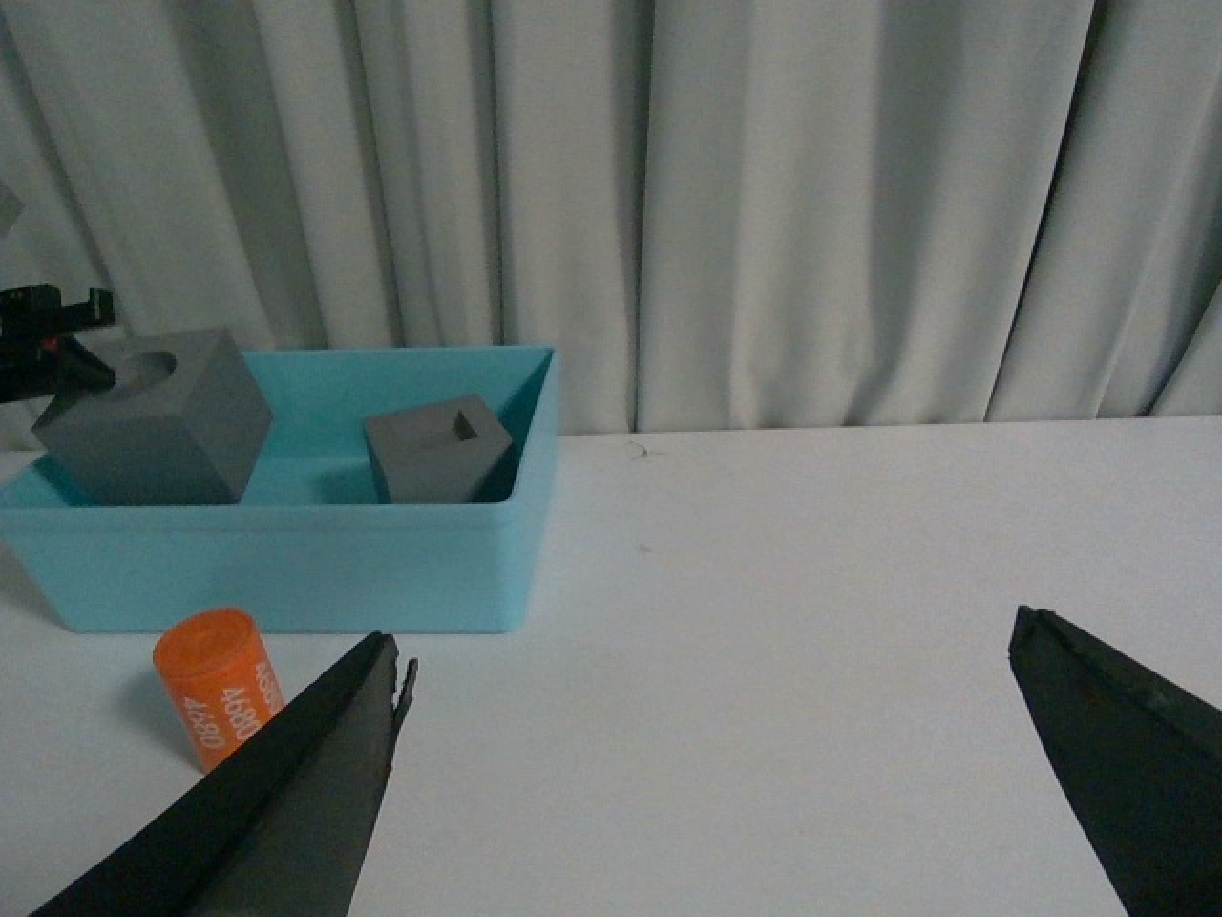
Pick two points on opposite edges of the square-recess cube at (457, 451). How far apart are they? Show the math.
Physical size ≈ 9.4 cm
Edges: (372, 469), (510, 440)
Apparent size = √((510 - 372)² + (469 - 440)²) = 141 px
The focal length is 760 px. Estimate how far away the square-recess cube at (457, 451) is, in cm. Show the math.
Depth = focal length · physical size / apparent size = 760 · 9.4 / 141 = 50.7 cm
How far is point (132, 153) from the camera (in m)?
0.56
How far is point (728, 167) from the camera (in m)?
0.57
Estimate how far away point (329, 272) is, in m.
0.60
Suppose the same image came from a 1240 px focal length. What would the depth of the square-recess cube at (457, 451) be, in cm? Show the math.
Depth = focal length · physical size / apparent size = 1240 · 9.4 / 141 = 82.7 cm
